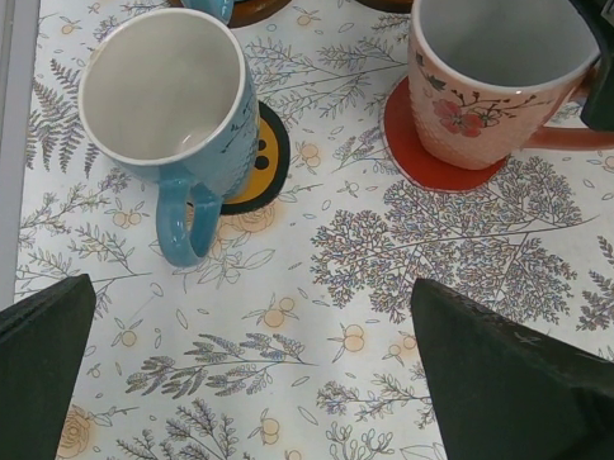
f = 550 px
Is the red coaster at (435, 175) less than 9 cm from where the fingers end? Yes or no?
no

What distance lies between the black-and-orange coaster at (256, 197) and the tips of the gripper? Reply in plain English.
Distance is 19.5 cm.

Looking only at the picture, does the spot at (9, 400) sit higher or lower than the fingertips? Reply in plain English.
In the picture, the spot at (9, 400) appears lower than the fingertips.

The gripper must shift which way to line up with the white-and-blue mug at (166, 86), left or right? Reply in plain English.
Left, judging by the image.

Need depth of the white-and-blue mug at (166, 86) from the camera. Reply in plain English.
It's roughly 31.2 cm from the lens.

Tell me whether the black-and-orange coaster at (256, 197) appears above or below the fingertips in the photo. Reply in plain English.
The black-and-orange coaster at (256, 197) appears above the fingertips in the photo.

